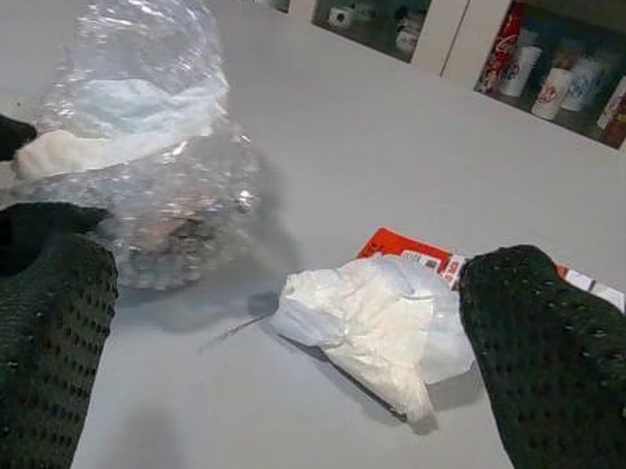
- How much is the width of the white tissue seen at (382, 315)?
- 2.6 inches
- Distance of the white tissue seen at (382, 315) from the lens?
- 7.9 inches
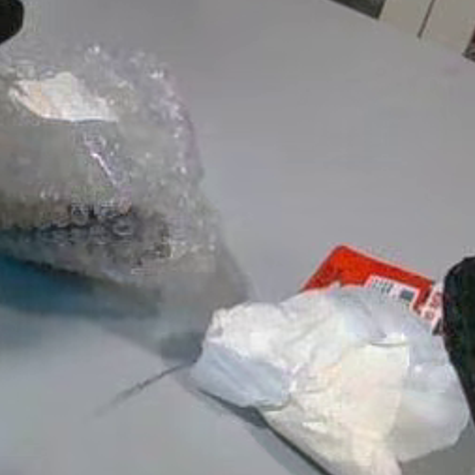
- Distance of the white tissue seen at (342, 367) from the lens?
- 8.0 inches
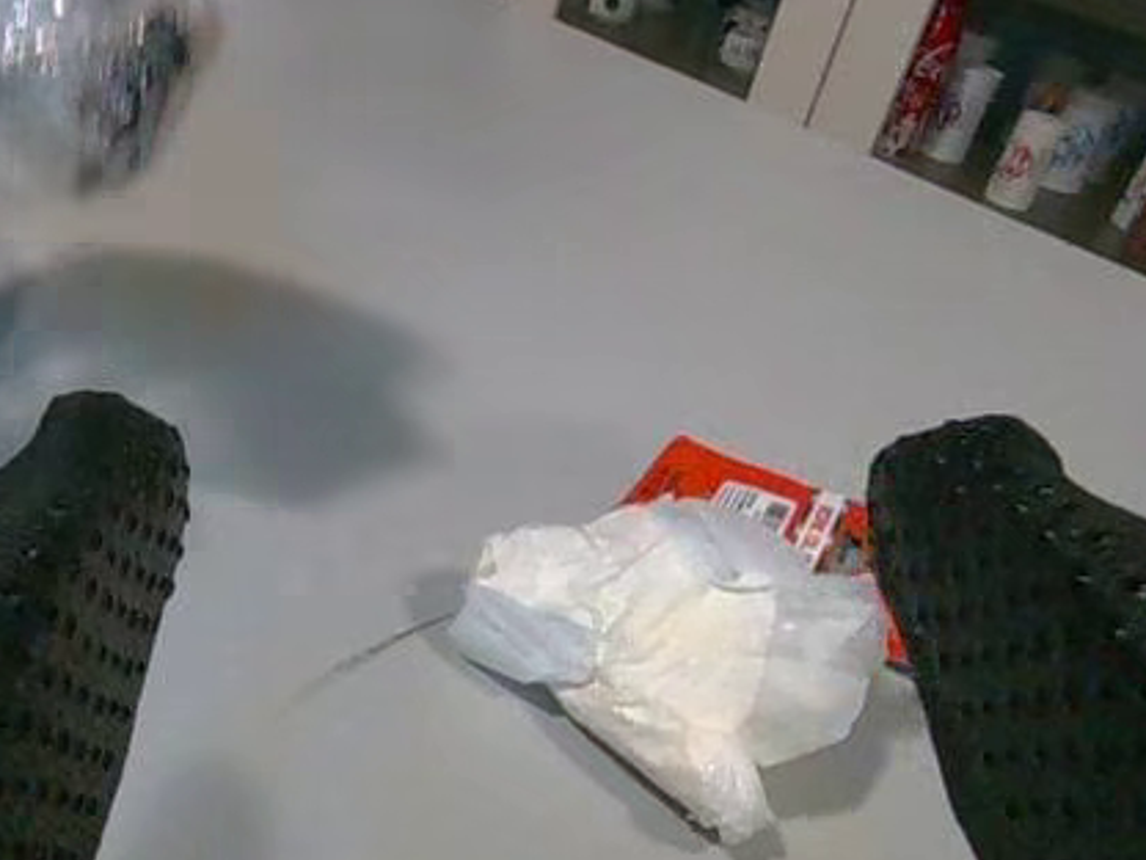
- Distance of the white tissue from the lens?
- 7.8 inches
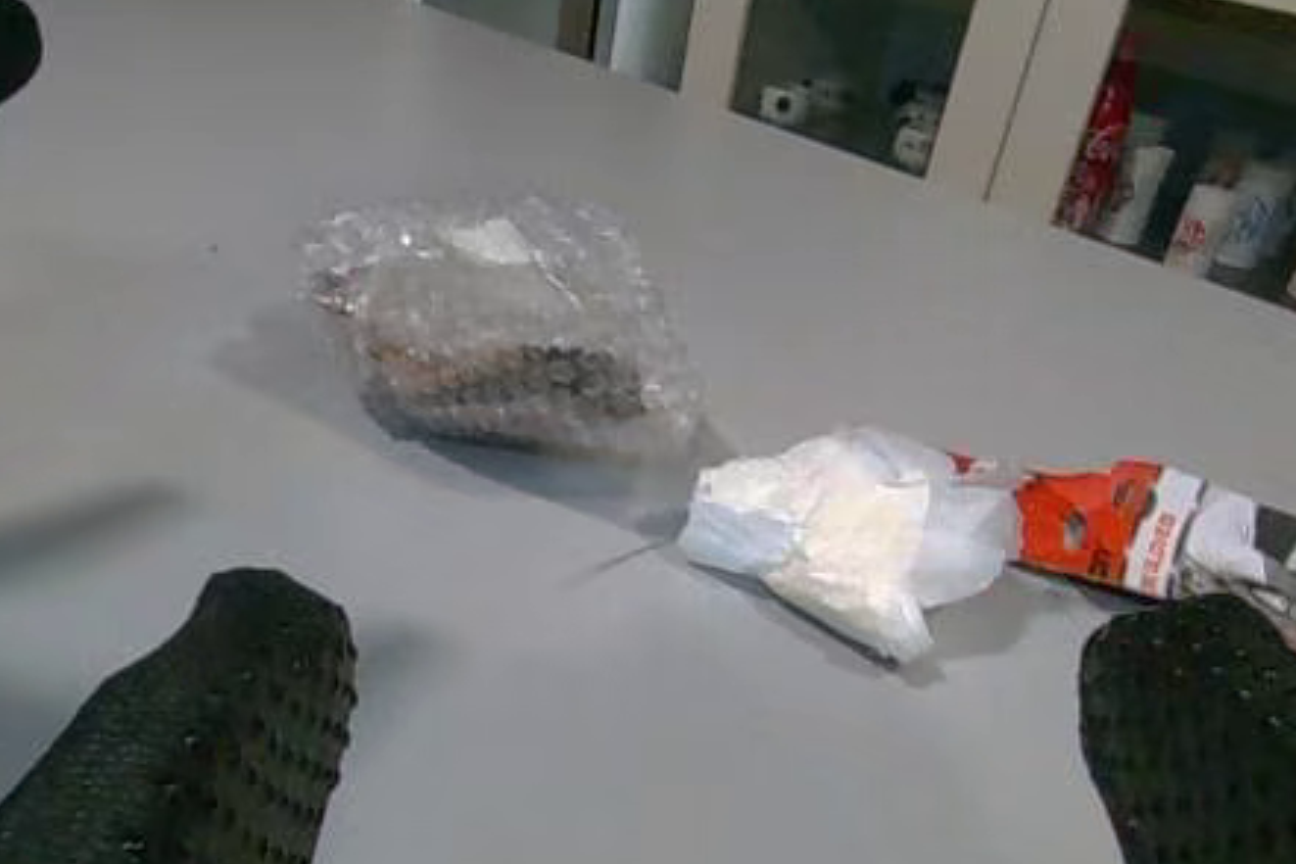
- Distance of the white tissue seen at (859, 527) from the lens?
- 10.6 inches
